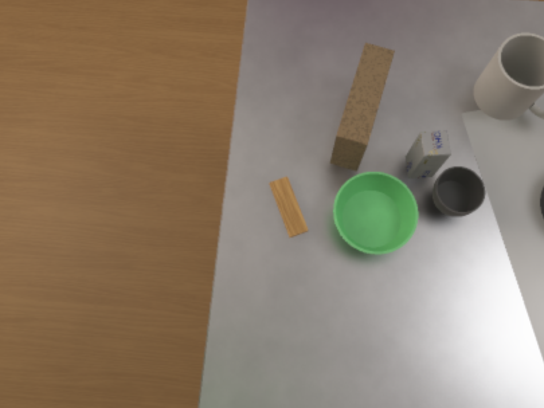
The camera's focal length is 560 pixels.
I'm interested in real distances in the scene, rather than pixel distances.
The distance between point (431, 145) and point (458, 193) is 4 inches.
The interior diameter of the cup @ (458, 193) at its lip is 2 inches.
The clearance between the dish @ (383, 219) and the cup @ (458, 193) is 1 inch.
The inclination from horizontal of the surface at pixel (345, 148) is 90 deg.
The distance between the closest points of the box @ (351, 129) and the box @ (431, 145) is 2 inches.
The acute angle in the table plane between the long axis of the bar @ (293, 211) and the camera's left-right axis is 70 deg.
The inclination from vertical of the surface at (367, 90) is 90 deg.
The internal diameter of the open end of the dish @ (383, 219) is 4 inches.
